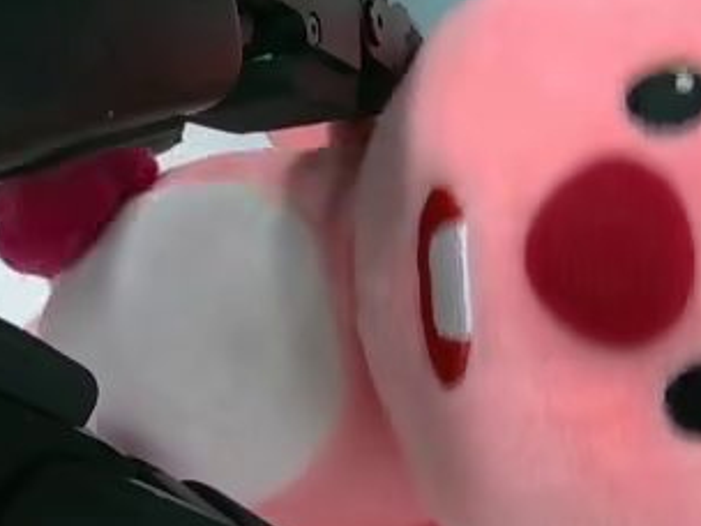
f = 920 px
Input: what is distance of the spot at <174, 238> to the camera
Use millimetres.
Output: 119 mm
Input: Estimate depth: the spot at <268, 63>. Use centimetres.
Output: 11.8 cm
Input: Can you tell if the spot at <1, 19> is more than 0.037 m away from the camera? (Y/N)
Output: Y
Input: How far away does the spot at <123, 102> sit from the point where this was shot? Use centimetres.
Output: 8.0 cm
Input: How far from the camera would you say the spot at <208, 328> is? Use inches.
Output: 4.6 in
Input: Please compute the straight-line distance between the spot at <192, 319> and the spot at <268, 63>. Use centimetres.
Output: 3.4 cm
